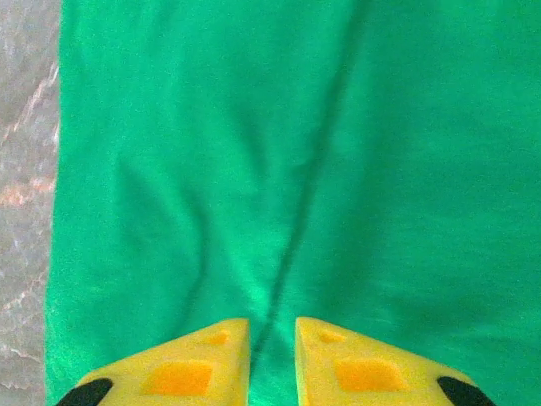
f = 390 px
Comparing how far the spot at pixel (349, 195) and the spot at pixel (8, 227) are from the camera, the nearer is the spot at pixel (349, 195).
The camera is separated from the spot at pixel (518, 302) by 9.3cm.
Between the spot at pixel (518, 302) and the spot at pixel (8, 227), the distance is 21.4cm.
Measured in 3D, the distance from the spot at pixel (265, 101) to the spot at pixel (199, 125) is 2.5cm.
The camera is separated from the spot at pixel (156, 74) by 13.2cm.
